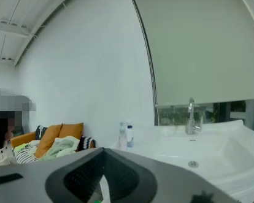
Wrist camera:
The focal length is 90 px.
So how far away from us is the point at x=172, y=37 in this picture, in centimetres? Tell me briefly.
In camera coordinates, the point at x=172, y=37 has a depth of 75.9 cm.
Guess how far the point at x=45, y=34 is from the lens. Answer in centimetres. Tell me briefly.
From the lens, the point at x=45, y=34 is about 105.9 cm away.
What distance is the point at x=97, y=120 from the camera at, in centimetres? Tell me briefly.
The distance from the camera to the point at x=97, y=120 is 87.3 cm.
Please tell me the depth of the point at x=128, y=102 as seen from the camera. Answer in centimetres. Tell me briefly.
The point at x=128, y=102 appears at a camera distance of 76.8 cm.
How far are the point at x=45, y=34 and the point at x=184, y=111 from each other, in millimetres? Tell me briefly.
The Euclidean distance from the point at x=45, y=34 to the point at x=184, y=111 measures 2405 mm.
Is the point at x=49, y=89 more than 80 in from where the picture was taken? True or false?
false
